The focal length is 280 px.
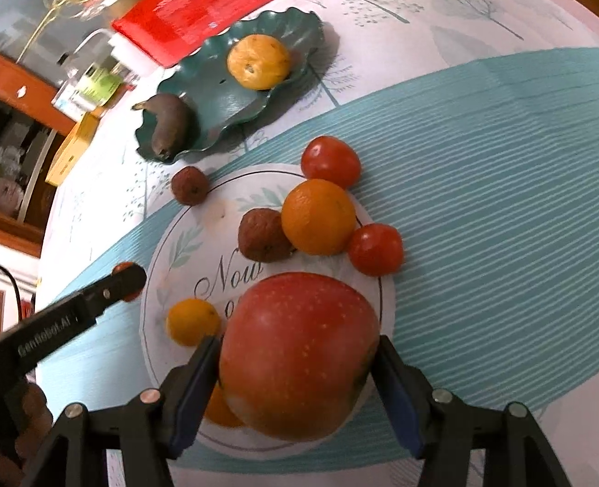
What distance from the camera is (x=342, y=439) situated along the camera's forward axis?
121mm

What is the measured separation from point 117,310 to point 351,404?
0.245 meters

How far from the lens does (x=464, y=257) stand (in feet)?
0.420

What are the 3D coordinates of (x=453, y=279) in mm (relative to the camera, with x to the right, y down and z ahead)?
(79, 17, 127)

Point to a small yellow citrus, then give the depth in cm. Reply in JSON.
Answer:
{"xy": [192, 321], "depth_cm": 15.5}

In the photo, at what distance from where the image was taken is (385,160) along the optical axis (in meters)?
0.165

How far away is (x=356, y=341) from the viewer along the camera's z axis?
0.092 meters

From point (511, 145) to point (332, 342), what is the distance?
0.531 ft

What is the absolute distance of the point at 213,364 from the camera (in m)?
0.101

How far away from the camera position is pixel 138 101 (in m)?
0.407

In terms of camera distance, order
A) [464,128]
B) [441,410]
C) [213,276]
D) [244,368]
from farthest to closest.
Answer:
1. [213,276]
2. [464,128]
3. [244,368]
4. [441,410]

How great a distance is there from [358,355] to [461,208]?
0.101 m

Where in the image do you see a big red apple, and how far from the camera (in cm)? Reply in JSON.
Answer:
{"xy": [297, 354], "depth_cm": 8.3}

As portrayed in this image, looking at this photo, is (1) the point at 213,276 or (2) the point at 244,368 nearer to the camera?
(2) the point at 244,368

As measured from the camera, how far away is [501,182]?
129 millimetres

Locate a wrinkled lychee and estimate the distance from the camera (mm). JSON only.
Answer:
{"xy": [261, 235], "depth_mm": 152}

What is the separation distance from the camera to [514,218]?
121 mm

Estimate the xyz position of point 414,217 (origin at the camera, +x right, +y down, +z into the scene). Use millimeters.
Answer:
(63, -15, 146)

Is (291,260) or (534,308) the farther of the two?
(291,260)

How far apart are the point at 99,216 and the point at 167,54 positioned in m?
0.291
